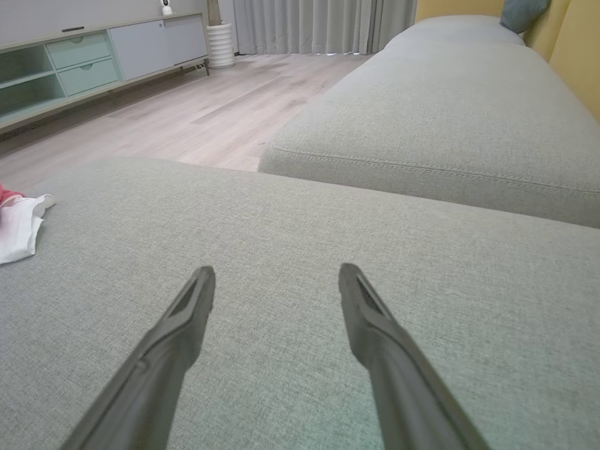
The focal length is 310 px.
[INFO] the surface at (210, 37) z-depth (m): 2.933
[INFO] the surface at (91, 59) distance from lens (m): 1.859
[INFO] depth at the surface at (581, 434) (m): 0.128
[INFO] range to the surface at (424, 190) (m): 0.455
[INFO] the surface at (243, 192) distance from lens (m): 0.335
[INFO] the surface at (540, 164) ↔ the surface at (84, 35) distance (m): 2.368
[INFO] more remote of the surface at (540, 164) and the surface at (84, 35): surface at (84, 35)
